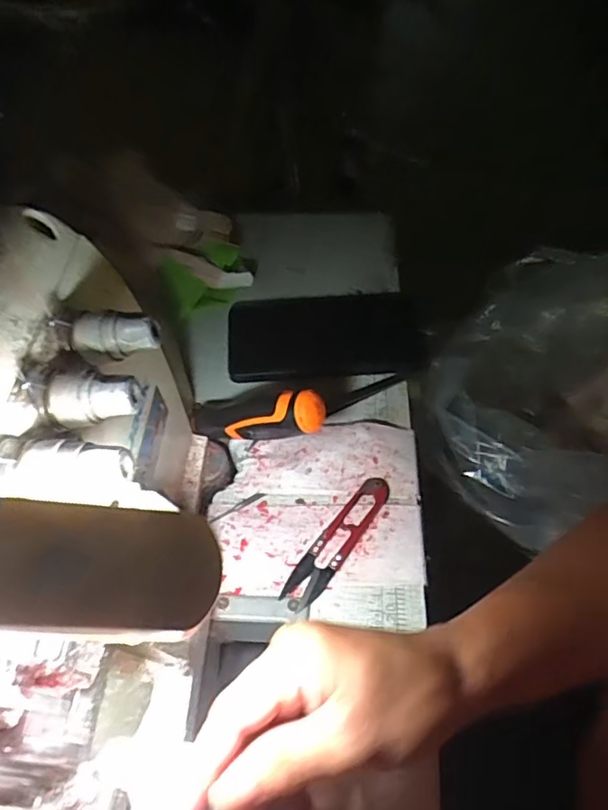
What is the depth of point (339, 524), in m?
0.380
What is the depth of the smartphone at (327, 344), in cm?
49.1
